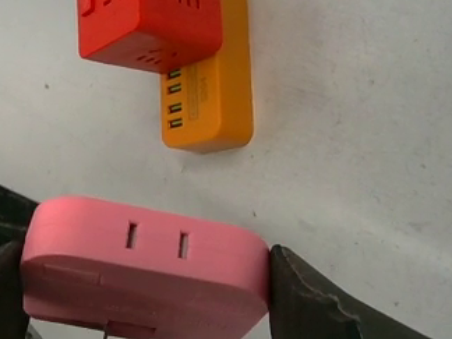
Of the two sideways gaps around the pink plug adapter, is the gap to the left border the smaller one?
(A) no
(B) yes
(B)
Suppose the photo fades out column by column, beginning on the right. Is the pink plug adapter gone before the middle of the picture?
(A) no
(B) yes
(A)
